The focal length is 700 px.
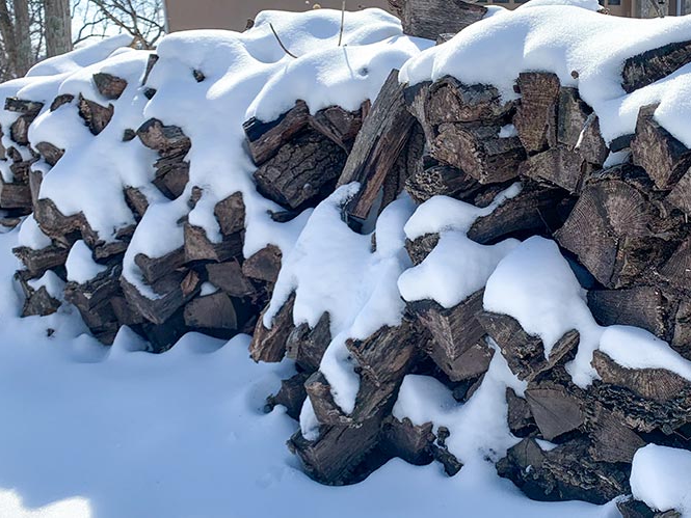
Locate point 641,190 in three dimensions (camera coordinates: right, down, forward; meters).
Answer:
(0.87, -0.20, 2.04)

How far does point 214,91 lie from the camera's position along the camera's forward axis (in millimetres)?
4022

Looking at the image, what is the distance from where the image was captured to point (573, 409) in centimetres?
232

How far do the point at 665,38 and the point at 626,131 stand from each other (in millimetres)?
310

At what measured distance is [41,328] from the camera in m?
4.22

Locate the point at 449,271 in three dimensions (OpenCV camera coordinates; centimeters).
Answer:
(38, 5, 252)

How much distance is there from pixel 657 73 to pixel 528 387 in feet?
3.62

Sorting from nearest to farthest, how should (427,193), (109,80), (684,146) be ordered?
(684,146) → (427,193) → (109,80)

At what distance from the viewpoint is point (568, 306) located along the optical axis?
2285mm

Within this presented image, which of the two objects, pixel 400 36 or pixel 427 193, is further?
pixel 400 36

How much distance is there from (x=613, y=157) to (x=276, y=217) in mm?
1817

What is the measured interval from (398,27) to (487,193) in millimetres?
1999

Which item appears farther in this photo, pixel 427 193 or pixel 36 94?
pixel 36 94

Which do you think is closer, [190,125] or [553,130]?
[553,130]

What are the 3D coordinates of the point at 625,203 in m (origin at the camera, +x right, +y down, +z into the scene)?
(0.85, -0.17, 2.11)

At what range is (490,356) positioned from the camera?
8.55 ft

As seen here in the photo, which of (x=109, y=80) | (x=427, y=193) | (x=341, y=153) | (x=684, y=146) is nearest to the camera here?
(x=684, y=146)

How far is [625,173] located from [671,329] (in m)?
0.49

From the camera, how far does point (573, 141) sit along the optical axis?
2.32 metres

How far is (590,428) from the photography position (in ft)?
7.52

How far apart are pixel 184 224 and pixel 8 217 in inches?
86.6

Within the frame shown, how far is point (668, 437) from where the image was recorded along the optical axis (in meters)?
2.13

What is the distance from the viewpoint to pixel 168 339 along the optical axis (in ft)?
13.0
